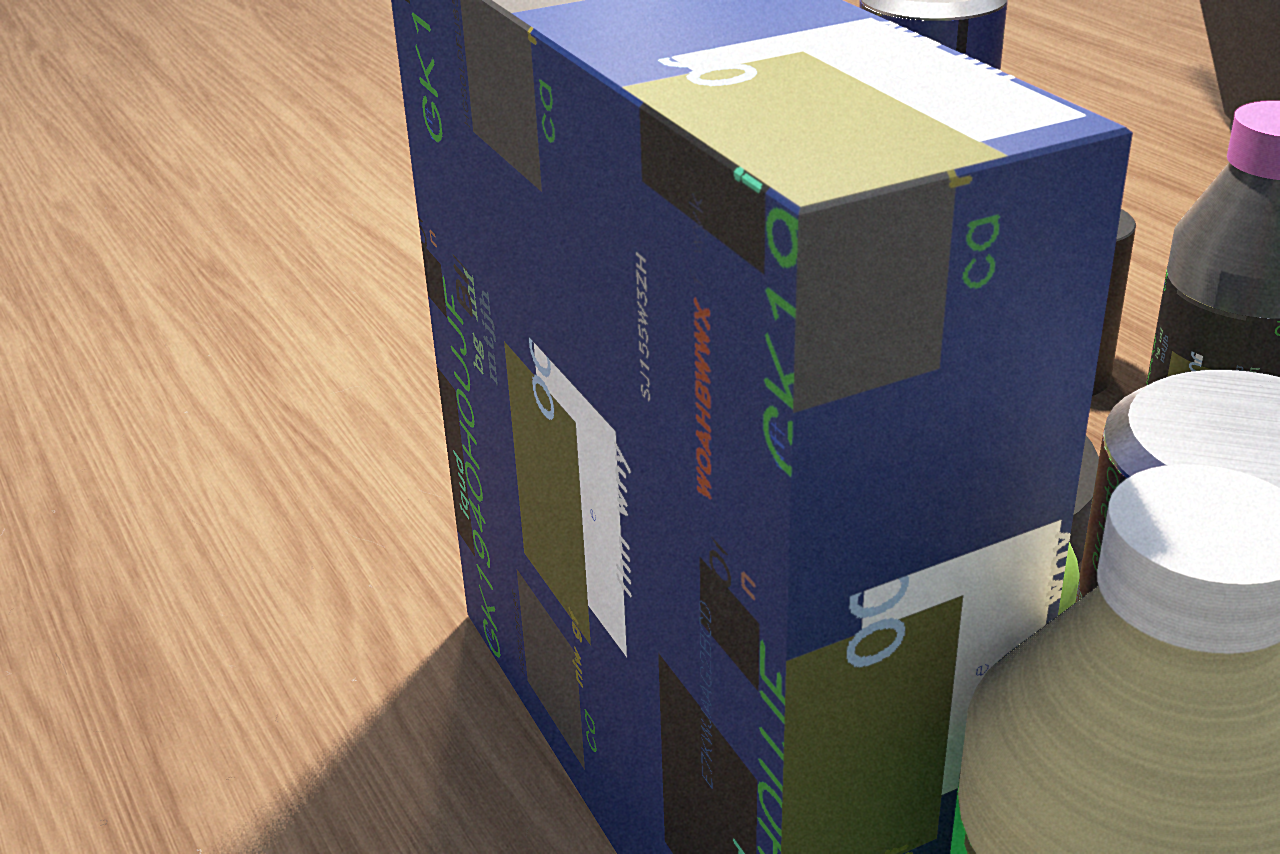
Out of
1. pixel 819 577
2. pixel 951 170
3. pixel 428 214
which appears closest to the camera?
pixel 951 170

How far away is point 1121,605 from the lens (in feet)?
0.72

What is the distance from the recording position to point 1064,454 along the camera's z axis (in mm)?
249

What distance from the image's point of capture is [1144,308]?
0.60m

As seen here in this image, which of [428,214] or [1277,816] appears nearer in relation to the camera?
[1277,816]

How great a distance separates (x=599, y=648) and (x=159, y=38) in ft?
2.47

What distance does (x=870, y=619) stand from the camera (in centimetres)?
24.6

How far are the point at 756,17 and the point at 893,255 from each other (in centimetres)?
8.2

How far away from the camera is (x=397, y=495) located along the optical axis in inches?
19.82

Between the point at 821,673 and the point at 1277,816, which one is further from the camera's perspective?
the point at 821,673

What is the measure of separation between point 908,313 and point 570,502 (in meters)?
0.12

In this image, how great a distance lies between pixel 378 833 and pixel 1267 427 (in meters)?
0.23

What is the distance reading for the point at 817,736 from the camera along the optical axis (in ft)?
0.84

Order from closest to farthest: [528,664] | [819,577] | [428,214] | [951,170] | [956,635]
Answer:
1. [951,170]
2. [819,577]
3. [956,635]
4. [428,214]
5. [528,664]

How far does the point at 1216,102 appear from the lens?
79.2cm

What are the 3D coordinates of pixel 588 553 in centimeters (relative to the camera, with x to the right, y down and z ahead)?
(-1.1, 2.8, 32.2)

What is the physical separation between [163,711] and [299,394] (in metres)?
0.17

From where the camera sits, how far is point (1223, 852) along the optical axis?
0.22 m

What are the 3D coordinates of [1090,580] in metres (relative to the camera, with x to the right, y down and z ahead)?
(0.091, 0.031, 0.295)

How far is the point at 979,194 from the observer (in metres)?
0.21

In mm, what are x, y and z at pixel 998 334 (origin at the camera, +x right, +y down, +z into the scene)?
(56, -14, 227)

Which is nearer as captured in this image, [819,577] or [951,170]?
[951,170]

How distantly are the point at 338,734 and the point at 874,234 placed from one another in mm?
258
